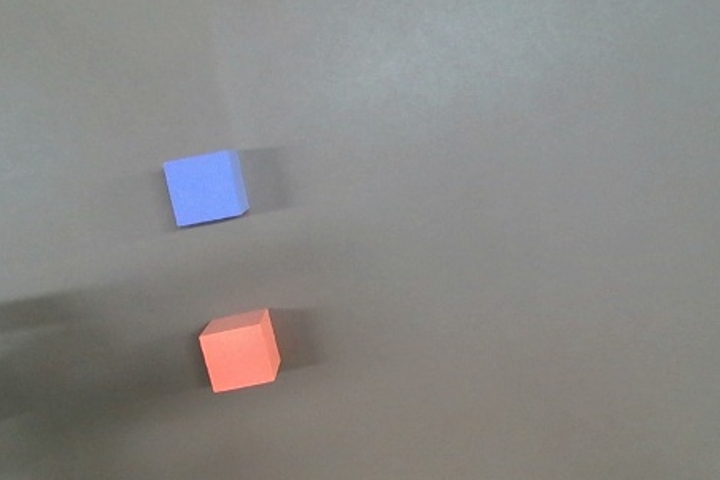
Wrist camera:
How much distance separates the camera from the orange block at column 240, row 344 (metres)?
0.598
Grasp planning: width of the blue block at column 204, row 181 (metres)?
0.067
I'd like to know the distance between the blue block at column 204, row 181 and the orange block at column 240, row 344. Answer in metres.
0.159
